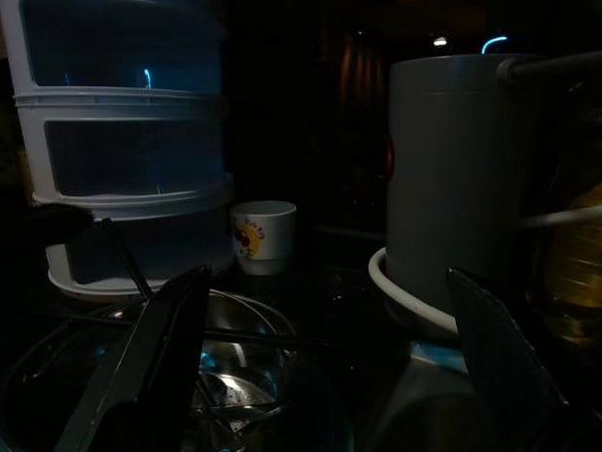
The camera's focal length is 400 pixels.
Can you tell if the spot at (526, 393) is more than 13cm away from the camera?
no

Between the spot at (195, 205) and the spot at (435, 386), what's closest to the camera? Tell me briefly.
The spot at (435, 386), it seems.

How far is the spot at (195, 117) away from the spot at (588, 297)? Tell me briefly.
Best guess: 41.8cm.

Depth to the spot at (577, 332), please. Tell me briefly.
Approximately 36.3cm.

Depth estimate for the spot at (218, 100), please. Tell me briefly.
Somewhere near 44.7cm.

